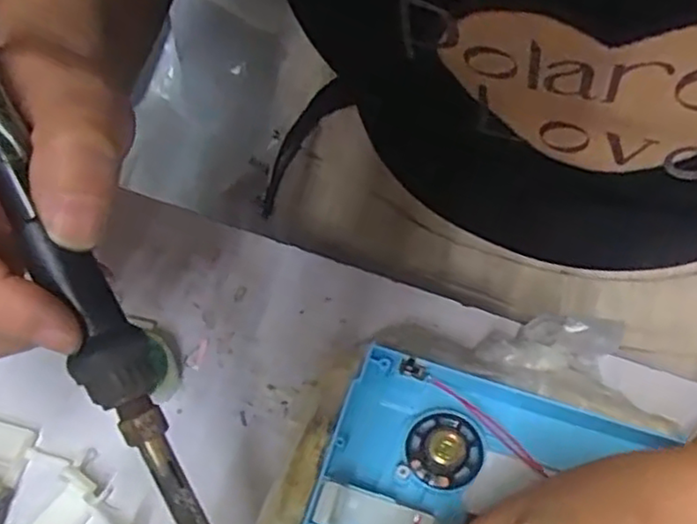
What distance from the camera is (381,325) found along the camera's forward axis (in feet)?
1.019

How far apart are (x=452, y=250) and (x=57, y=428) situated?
0.225 m

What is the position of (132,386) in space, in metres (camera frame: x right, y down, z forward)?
(-0.059, 0.036, 0.183)

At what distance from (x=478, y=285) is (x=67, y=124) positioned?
0.836 ft

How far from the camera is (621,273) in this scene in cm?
37.4

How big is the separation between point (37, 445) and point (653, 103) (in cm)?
26.5

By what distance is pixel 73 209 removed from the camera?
7.01 inches

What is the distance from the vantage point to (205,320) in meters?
0.309

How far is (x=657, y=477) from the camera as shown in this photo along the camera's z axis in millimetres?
171

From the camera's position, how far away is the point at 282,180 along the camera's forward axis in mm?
490

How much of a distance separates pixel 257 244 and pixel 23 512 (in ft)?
0.518

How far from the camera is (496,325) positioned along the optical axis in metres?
0.310

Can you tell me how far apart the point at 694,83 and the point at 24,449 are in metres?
0.278

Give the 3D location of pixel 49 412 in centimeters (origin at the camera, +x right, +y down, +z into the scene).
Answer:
(-13.0, 6.7, 28.5)

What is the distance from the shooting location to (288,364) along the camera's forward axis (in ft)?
0.984

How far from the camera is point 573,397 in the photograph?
0.258 metres

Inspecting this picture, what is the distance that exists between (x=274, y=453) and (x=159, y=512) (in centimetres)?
5.3

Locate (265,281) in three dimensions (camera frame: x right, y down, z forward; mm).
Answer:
(-39, 12, 319)
